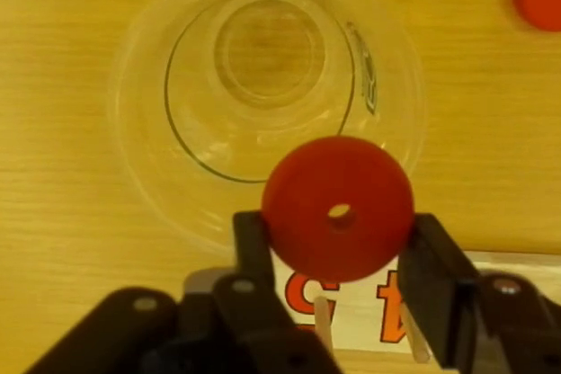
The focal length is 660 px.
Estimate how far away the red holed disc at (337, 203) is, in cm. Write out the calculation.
Physical size ≈ 3.6 cm
Opposite edges: (318, 139), (359, 279)
Apparent size = sqrt((359 - 318)^2 + (279 - 139)^2) = 146 px
Distance = focal length * physical size / apparent size = 660 * 3.6 / 146 = 16.3 cm
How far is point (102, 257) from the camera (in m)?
0.340
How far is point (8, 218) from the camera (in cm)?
33.6
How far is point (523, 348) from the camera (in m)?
0.100
